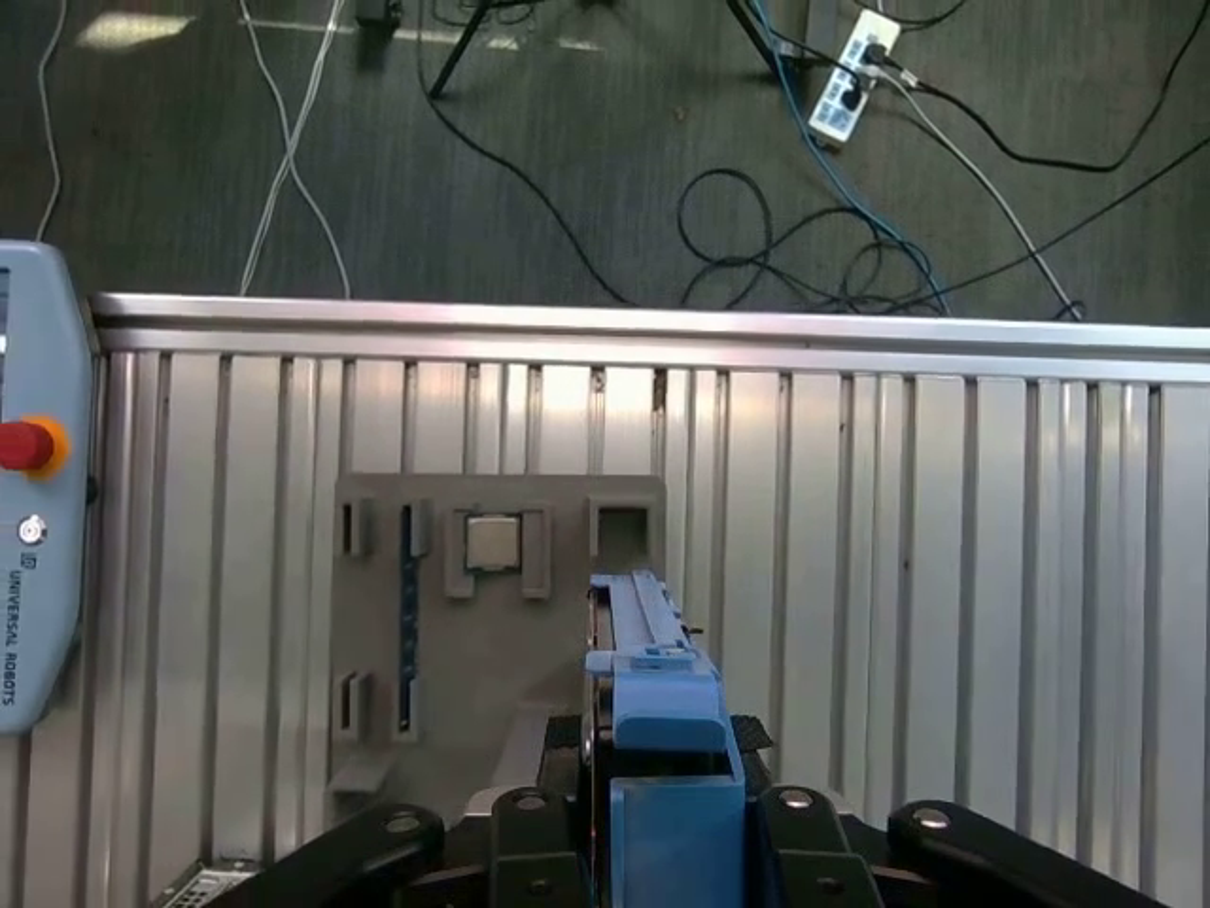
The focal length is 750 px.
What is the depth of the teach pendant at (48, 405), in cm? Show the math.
Actual size ≈ 27.8 cm
Edges: (48, 244), (48, 702)
Size in pixels = 702 - 244 = 458 px
Depth = focal length · actual size / size in pixels = 750 · 27.8 / 458 = 45.5 cm
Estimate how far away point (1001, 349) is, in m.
0.48
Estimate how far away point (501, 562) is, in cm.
46.1
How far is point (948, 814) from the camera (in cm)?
10.9
